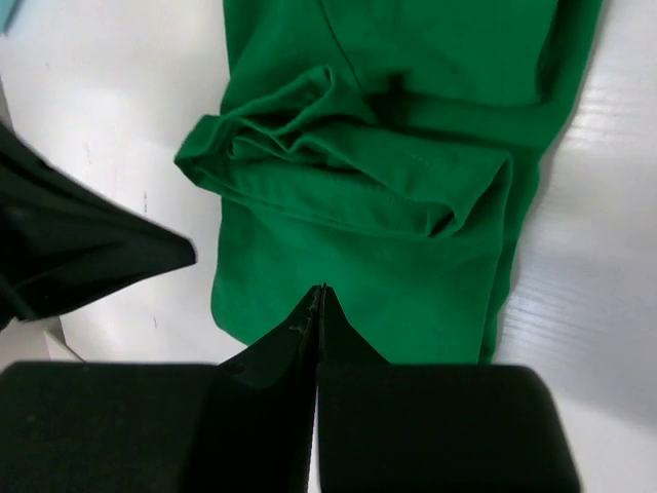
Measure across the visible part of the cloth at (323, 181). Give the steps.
Actual span ~ 17.0 cm
Edge pixels: (193, 181), (537, 181)
Span in pixels = 537 - 193 = 344 px
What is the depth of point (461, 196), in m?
0.141
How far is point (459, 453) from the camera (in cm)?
3.0
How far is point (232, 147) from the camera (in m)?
0.201
